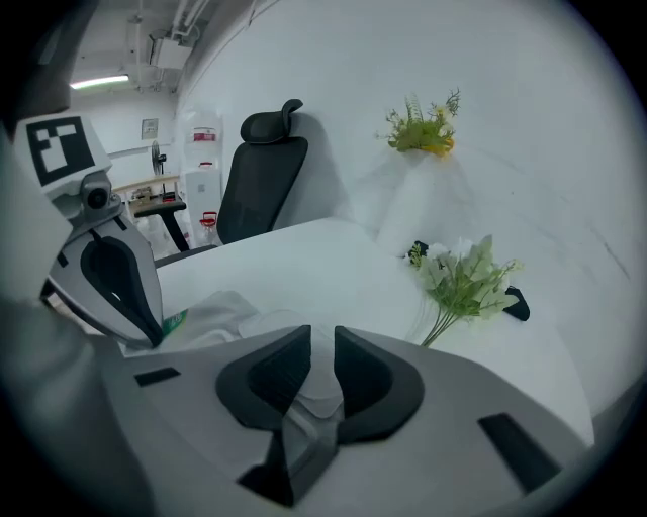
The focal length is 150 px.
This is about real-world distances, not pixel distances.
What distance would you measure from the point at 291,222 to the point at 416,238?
0.500 metres

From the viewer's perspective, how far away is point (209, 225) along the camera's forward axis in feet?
2.927

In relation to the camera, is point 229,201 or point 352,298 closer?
point 352,298

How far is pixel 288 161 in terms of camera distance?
0.401 meters

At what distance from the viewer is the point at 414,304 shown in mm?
210

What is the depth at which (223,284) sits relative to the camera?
0.605 ft

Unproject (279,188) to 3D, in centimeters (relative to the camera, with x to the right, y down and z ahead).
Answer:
(-13.7, -19.8, 42.1)

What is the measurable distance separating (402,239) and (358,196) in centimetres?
20.6

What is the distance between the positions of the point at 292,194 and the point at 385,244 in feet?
1.427

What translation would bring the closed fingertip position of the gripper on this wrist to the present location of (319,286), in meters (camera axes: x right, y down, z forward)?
(-0.002, -0.007, 0.114)

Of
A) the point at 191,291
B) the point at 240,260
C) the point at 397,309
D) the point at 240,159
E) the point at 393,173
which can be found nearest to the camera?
the point at 191,291

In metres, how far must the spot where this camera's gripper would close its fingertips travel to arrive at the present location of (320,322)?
0.066

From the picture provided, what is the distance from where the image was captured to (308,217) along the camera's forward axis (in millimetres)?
591

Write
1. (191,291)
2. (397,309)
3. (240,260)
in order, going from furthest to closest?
(240,260) → (397,309) → (191,291)

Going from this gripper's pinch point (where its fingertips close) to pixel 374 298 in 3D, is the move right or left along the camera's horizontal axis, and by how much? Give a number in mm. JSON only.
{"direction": "right", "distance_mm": 78}

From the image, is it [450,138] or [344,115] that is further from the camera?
[344,115]

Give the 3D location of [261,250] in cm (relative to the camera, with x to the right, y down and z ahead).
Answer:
(-11.8, -0.8, 26.8)

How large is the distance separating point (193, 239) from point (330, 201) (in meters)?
1.026

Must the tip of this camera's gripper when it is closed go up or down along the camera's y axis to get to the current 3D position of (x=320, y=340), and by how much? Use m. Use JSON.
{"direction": "down", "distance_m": 0.035}

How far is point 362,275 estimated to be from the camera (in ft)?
0.848

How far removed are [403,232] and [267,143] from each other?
0.538 meters

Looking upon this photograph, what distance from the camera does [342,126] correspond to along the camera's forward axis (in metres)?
0.388

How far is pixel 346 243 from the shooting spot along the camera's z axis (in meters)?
0.348

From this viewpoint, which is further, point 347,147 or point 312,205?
point 312,205

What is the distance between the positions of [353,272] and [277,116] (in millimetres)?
548

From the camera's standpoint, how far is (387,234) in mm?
344

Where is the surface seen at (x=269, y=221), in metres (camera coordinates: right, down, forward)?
(-0.173, -0.103, 0.448)
